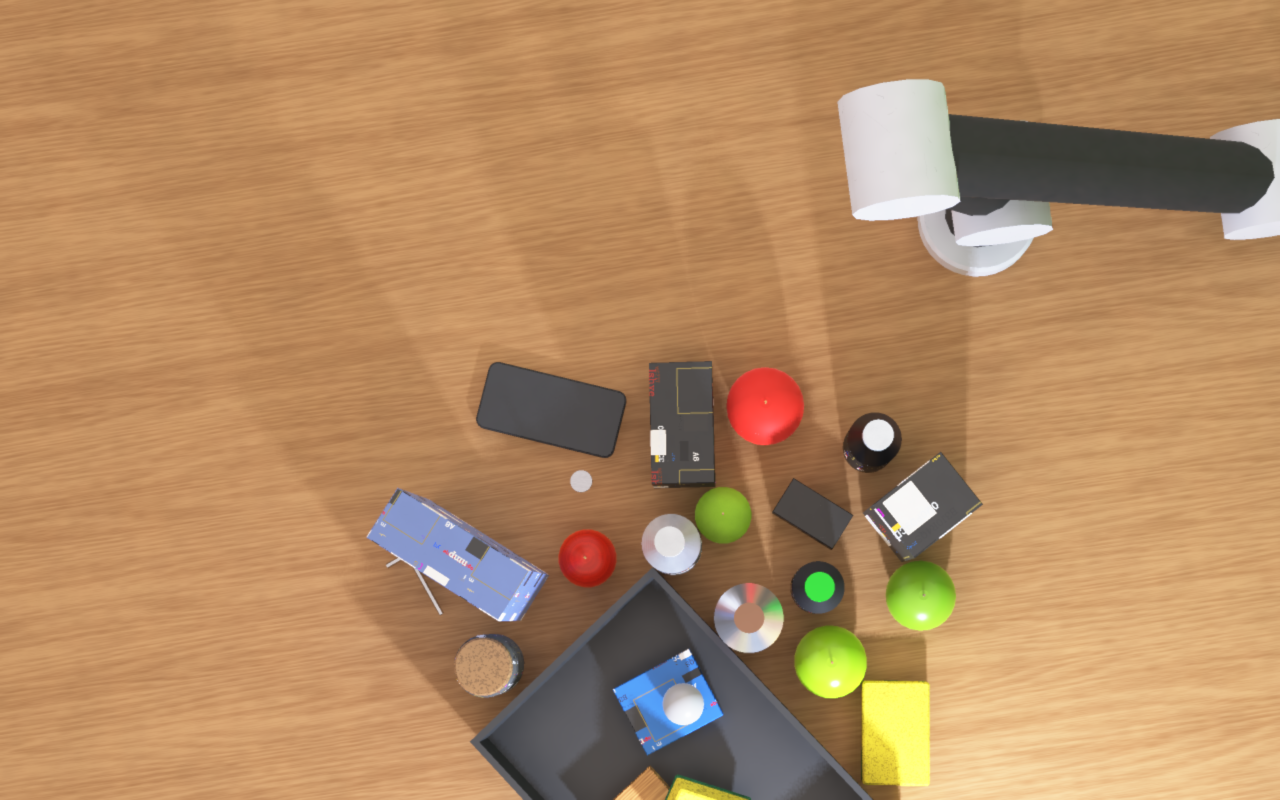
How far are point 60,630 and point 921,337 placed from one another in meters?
0.98

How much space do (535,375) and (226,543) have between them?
38.1 cm

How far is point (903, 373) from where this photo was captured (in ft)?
7.21

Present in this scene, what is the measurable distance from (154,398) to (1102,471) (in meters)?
1.03

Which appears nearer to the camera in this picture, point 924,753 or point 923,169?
point 923,169

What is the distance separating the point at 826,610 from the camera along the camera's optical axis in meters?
2.10

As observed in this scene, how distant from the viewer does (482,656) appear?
6.818ft

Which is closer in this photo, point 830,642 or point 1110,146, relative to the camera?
point 1110,146

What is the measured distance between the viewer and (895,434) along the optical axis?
2.06 meters

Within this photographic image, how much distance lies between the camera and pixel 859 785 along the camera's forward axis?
210.3 cm

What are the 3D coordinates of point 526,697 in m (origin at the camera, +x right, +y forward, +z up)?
(-0.118, 2.118, -0.309)

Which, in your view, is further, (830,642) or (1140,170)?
(830,642)

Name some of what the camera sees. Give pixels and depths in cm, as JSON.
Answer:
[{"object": "box", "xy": [650, 696], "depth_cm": 214.0}]

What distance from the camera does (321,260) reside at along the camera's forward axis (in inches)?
88.18

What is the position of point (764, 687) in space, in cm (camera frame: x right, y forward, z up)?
(12.8, 209.5, -29.5)

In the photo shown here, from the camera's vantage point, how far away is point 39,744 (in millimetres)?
2199

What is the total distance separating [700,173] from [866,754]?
64.8cm

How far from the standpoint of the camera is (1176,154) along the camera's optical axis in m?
1.98
